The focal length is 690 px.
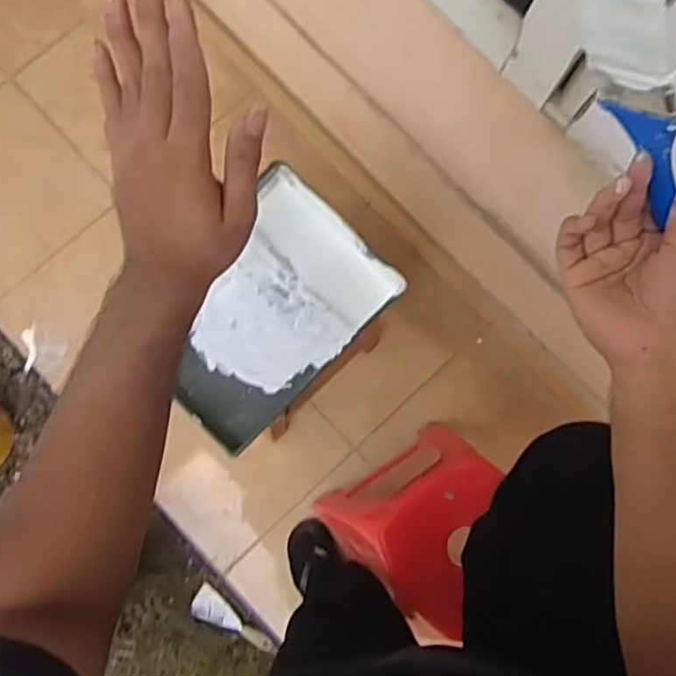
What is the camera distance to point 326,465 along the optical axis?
163.0cm

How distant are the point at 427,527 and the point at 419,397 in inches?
21.91

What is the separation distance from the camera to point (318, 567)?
1.48 m

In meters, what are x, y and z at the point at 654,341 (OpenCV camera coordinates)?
(0.207, 0.002, 0.446)

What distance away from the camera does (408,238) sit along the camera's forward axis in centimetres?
164.2

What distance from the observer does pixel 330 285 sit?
1100 mm

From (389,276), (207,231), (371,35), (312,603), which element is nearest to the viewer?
(207,231)

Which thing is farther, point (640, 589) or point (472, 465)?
point (472, 465)

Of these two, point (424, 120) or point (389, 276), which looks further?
point (424, 120)

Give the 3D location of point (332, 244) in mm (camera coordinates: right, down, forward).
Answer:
(-9, -148, 1093)

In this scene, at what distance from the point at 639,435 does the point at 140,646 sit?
56.83 inches

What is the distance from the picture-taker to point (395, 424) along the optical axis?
1628mm

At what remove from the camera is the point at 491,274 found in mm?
1594

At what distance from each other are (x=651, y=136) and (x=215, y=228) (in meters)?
0.28

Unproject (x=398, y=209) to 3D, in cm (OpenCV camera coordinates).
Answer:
(14.3, -30.3, 162.9)

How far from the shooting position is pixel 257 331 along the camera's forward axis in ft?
3.61

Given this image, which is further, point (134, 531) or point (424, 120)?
point (424, 120)

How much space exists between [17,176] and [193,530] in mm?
927

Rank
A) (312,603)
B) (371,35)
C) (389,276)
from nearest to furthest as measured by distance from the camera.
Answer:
(389,276)
(371,35)
(312,603)

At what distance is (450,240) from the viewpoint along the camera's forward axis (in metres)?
1.61

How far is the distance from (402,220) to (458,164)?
295mm

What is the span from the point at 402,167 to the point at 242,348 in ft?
2.07

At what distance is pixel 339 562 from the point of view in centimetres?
146.0
